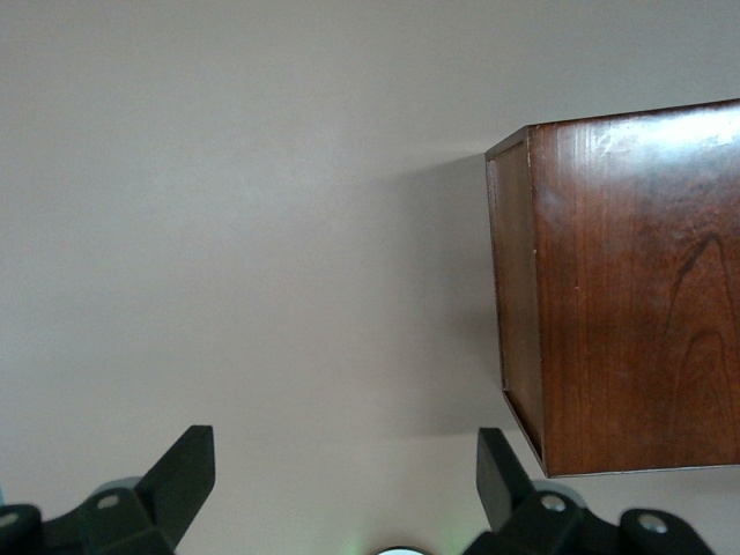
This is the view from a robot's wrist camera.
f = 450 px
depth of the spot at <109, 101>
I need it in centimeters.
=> About 63.1 cm.
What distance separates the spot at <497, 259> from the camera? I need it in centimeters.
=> Looks like 60.3 cm.
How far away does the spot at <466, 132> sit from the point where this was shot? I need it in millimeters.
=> The camera is 605 mm from the spot at <466, 132>.
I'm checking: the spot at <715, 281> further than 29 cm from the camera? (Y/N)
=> Y
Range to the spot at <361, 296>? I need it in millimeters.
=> 652 mm from the camera.
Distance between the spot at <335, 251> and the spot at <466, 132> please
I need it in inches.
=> About 9.6 in, straight-line.
